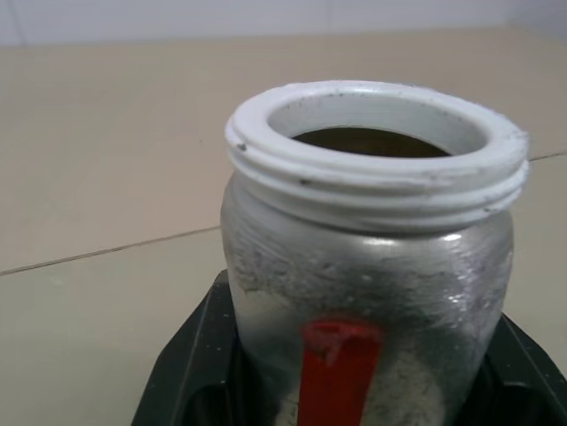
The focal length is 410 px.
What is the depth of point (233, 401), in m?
0.06
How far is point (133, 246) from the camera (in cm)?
19.9
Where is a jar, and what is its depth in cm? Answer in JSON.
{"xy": [368, 297], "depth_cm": 5.2}
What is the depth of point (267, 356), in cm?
6.0
